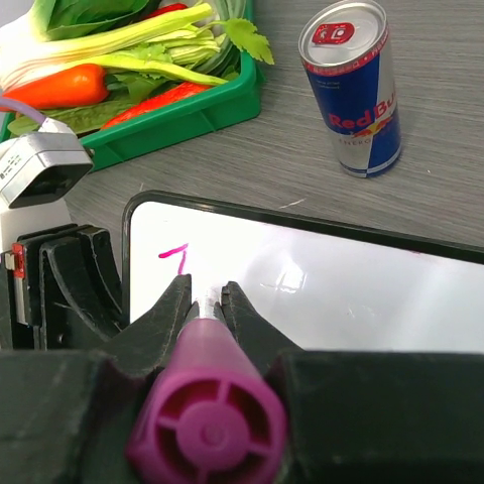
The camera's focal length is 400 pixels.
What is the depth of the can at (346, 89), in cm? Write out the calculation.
Physical size: about 5.0 cm
Edges: (314, 93), (394, 84)
Size in pixels = sqrt((394 - 314)^2 + (93 - 84)^2) = 81 px
Distance = focal length * physical size / size in pixels = 400 * 5.0 / 81 = 24.7 cm
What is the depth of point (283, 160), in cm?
37.5
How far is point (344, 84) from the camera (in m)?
0.23
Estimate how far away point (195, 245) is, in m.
0.20
